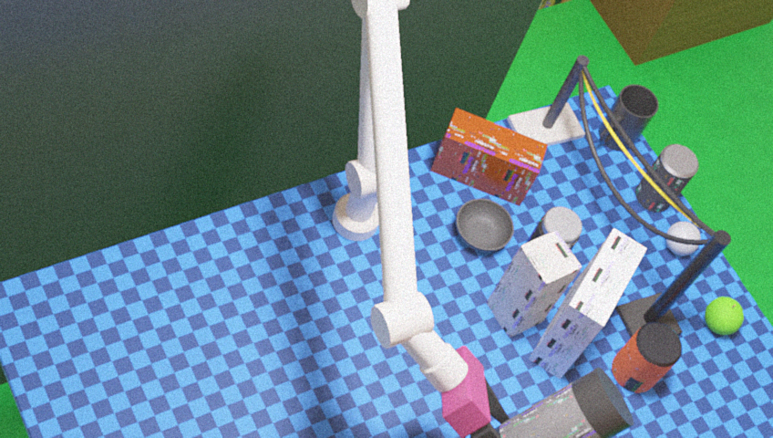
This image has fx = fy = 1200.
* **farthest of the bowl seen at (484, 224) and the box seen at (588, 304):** The bowl.
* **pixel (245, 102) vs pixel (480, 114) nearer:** Pixel (245, 102).
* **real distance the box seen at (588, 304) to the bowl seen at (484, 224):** 0.31 m.
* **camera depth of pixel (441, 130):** 2.59 m.
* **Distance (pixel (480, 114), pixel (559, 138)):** 0.55 m.
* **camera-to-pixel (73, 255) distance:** 2.29 m.
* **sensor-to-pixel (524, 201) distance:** 2.02 m.
